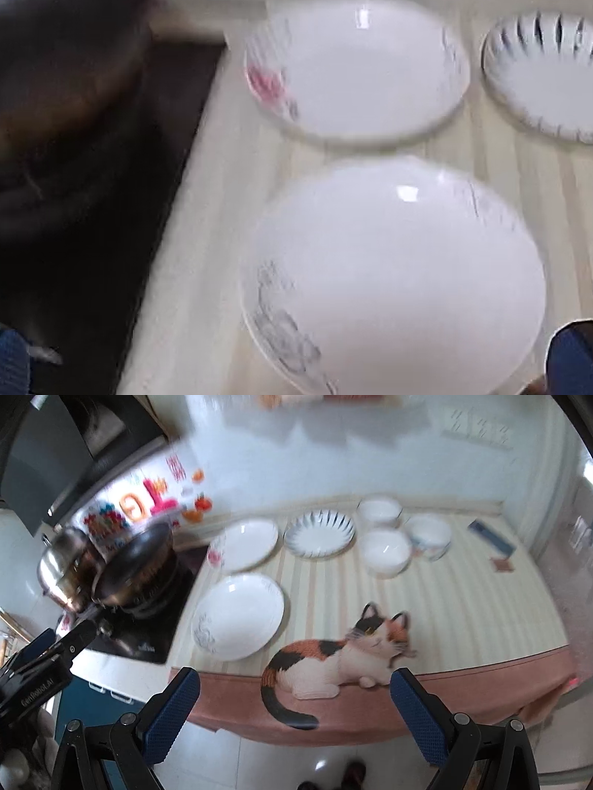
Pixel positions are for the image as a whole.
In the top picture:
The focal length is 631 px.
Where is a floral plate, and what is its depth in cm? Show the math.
Pixel: (357, 67)
Edges: (244, 71), (471, 71)
Span in the image = 471 - 244 = 227 px
Actual span: about 21.0 cm
Distance from the camera = focal length * actual span / span in the image = 631 * 21.0 / 227 = 58.4 cm
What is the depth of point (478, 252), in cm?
44.3
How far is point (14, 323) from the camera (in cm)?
41.1
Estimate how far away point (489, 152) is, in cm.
51.2
